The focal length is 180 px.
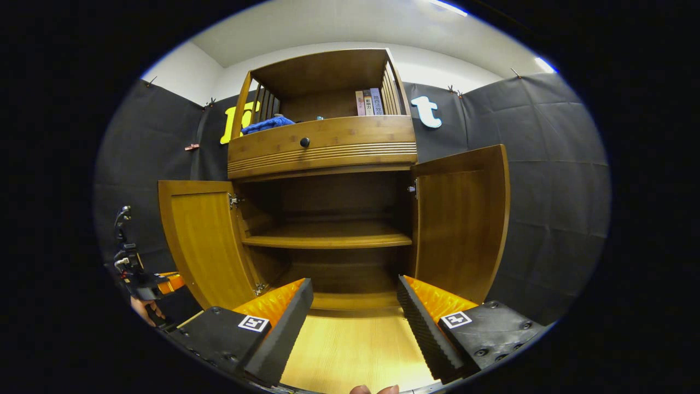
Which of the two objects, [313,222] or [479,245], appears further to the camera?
[313,222]

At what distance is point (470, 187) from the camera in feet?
0.710

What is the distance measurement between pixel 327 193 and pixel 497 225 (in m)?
0.757

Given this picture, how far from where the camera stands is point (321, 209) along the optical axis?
2.802 ft

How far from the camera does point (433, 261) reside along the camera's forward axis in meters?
0.347

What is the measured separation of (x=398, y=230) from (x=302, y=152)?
0.423 m

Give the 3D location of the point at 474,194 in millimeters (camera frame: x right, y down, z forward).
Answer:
(177, -11, 206)

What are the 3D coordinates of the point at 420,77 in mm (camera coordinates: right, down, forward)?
(575, -1162, 1018)

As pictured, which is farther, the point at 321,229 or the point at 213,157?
the point at 213,157

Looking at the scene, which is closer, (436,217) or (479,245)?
(479,245)

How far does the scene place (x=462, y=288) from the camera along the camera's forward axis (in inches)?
8.67

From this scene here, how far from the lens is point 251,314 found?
75mm

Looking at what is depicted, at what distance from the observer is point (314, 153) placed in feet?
1.423

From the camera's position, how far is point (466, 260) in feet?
0.728

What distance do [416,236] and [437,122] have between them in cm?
103.1

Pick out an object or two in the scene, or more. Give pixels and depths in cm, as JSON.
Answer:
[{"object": "blue cloth", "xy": [268, 124], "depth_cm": 46.1}, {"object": "shelf", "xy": [328, 239], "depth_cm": 52.3}]

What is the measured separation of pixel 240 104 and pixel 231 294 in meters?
0.707

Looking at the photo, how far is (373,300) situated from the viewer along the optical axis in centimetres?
54.7
